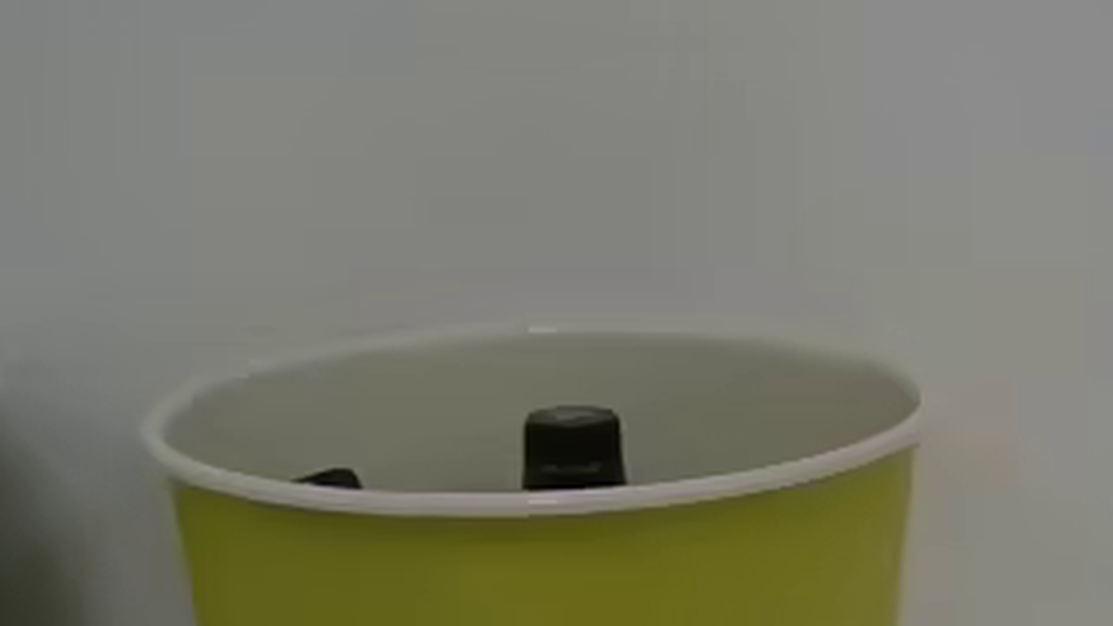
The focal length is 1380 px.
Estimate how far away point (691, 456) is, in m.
0.44
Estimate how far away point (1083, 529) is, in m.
0.47
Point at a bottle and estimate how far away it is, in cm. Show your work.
Location: (558, 452)
Opposite edges: (526, 449), (621, 449)
Size in pixels = 621 - 526 = 95 px
True size ~ 2.8 cm
Depth = focal length * true size / size in pixels = 1380 * 2.8 / 95 = 40.7 cm
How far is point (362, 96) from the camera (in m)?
0.45
